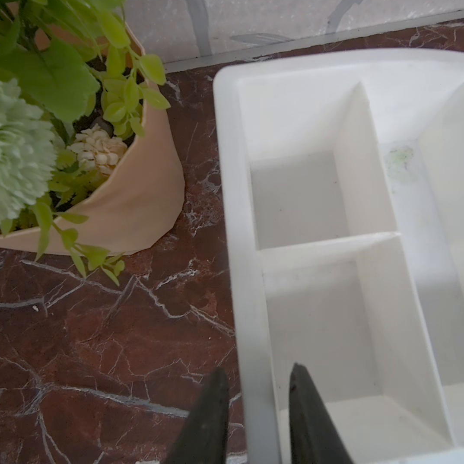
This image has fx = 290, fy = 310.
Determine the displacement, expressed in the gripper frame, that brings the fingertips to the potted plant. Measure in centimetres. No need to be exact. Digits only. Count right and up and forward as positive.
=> -9, +6, +5
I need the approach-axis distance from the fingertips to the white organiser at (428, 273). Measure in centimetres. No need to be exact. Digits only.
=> 6
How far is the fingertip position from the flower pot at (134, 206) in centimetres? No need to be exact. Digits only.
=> 19
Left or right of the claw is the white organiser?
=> right
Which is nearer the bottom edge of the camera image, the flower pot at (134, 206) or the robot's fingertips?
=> the robot's fingertips
